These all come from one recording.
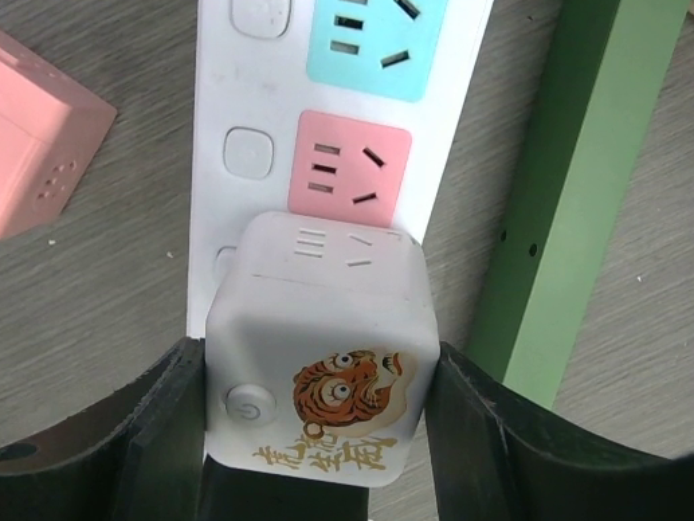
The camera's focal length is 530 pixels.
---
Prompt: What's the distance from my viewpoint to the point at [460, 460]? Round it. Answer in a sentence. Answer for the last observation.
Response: Its depth is about 4in.

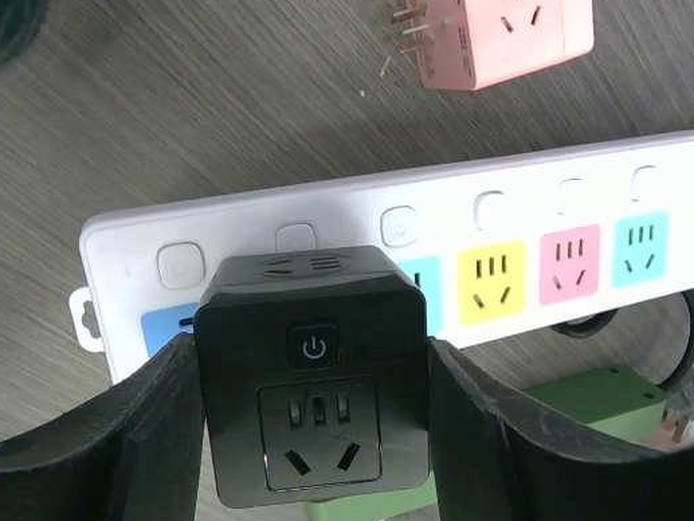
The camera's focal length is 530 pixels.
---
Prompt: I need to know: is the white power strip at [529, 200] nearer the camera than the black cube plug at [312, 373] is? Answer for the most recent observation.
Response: No.

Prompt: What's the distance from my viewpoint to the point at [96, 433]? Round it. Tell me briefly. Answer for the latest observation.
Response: Close to 3in.

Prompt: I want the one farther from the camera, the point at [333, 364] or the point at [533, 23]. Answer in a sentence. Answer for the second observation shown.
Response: I'd go with the point at [533, 23].

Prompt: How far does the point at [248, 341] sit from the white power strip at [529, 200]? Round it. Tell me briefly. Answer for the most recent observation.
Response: Estimated: 6in.

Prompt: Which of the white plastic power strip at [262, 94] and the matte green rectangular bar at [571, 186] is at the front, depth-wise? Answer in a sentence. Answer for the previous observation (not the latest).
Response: The white plastic power strip is in front.

